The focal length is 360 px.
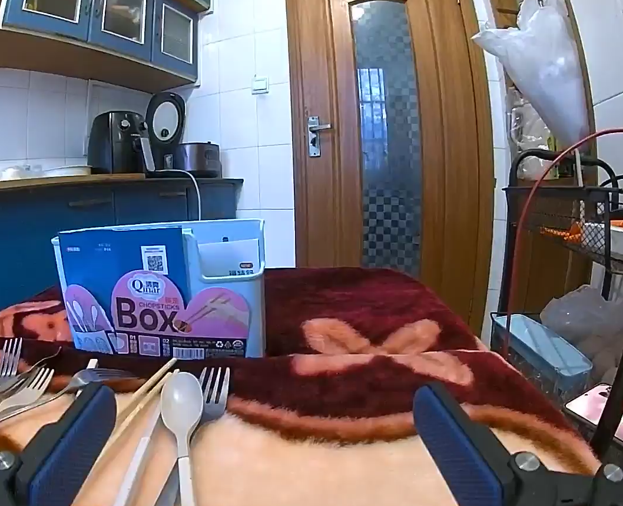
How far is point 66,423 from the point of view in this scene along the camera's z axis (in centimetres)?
6.8

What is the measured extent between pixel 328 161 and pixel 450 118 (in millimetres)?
560

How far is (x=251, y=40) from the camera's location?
1.522 m

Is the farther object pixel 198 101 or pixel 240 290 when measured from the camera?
pixel 198 101

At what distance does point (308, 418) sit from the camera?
0.657 ft

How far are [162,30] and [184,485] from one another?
1.728m

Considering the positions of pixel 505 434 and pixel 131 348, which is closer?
pixel 505 434

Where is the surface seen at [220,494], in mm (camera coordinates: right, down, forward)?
(-39, 111, 135)

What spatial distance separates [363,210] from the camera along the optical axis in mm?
1523

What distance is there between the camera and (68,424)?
68 mm

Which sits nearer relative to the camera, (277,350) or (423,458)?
(423,458)

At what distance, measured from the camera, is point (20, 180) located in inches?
24.32

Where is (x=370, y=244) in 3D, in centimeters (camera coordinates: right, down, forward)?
(25.4, -3.8, 153.8)

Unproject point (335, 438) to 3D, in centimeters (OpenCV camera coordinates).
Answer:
(1.6, 10.2, 18.2)

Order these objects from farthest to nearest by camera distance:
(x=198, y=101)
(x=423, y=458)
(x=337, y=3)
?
(x=198, y=101) > (x=337, y=3) > (x=423, y=458)

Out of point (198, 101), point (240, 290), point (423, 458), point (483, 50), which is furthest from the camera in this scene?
point (198, 101)

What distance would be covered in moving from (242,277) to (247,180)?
145.1cm

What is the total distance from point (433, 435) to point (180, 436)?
0.435 ft

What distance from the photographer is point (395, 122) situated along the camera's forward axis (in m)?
1.421

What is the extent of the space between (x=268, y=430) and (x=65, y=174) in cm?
116.9

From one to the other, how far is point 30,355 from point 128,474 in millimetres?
200

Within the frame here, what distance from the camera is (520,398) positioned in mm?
207

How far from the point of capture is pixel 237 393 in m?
0.226
